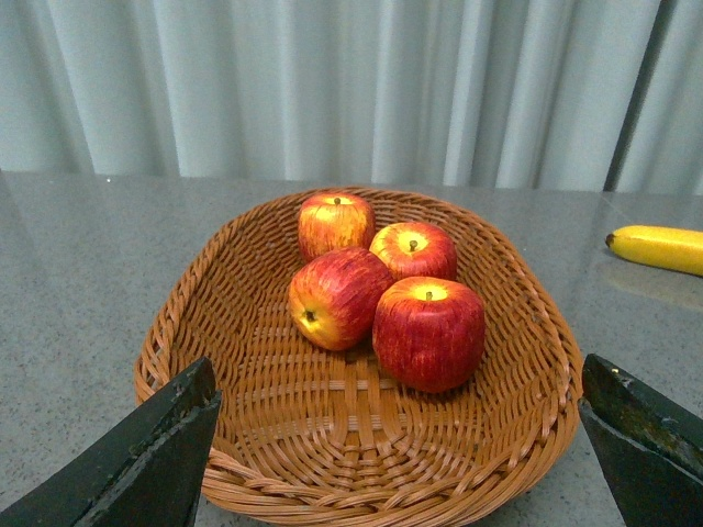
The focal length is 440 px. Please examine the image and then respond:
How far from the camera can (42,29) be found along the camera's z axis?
0.63m

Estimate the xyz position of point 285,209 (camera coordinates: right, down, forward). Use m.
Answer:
(-0.063, -0.058, 0.417)

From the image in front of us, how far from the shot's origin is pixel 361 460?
0.24 m

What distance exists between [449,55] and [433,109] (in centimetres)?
7.6

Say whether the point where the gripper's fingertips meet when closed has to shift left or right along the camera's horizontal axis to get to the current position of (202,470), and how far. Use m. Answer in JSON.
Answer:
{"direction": "left", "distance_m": 0.041}

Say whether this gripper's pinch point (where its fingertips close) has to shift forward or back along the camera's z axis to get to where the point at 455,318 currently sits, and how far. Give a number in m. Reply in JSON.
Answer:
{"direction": "forward", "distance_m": 0.144}

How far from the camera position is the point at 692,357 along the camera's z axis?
13.01 inches

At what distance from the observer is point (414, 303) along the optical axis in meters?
0.25

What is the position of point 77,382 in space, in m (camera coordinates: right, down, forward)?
(-0.189, 0.078, 0.300)

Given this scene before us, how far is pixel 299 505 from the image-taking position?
15.8 cm

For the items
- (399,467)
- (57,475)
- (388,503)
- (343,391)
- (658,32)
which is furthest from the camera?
(658,32)

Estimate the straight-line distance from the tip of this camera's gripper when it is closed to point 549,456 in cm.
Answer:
11.9

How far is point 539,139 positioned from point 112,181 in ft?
2.13

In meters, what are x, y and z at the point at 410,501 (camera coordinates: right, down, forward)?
(0.022, 0.085, 0.160)

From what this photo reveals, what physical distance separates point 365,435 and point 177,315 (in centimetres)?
13.0

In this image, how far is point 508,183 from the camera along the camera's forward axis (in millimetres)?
664

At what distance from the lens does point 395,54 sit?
587mm

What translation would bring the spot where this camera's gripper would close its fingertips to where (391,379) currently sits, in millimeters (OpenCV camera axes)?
(18, 51, 188)

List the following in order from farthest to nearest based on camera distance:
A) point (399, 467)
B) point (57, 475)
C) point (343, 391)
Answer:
point (343, 391) → point (399, 467) → point (57, 475)

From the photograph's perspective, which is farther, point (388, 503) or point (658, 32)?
point (658, 32)

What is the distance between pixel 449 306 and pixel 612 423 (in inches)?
6.42

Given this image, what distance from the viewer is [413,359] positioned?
0.821 ft

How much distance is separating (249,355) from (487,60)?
51.7 cm

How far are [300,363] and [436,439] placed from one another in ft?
0.34

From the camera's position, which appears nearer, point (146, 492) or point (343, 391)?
point (146, 492)

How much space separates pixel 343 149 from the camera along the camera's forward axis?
69.6 centimetres
